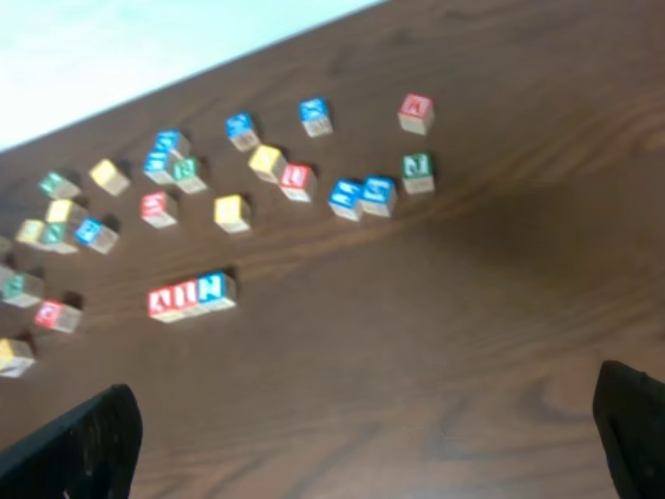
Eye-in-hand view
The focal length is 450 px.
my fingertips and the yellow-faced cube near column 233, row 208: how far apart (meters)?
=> approx. 0.445 meters
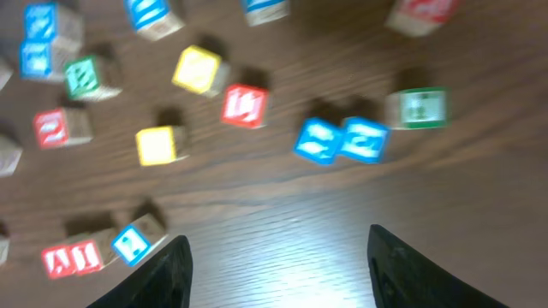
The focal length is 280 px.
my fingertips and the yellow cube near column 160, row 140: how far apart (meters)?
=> approx. 0.179 meters
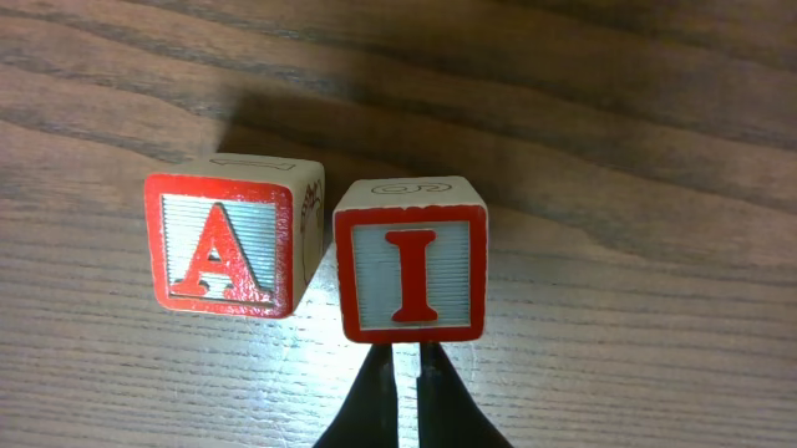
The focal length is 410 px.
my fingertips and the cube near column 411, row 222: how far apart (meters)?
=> approx. 0.039 meters
